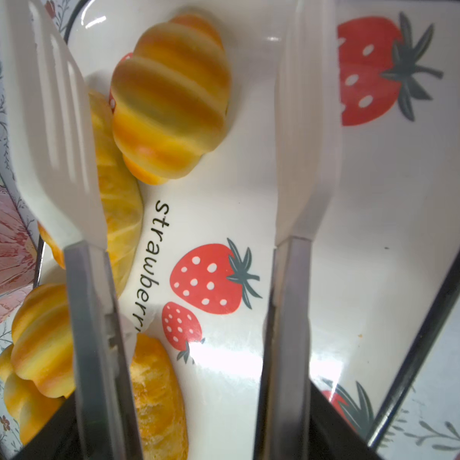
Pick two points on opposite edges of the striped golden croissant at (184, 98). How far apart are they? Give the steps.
Physical size ≈ 6.2 cm
Edges: (115, 101), (228, 97)
Size in pixels = √((228 - 115)² + (101 - 97)²) = 113 px
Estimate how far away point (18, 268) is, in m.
0.231
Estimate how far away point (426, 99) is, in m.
0.121
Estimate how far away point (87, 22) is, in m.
0.182
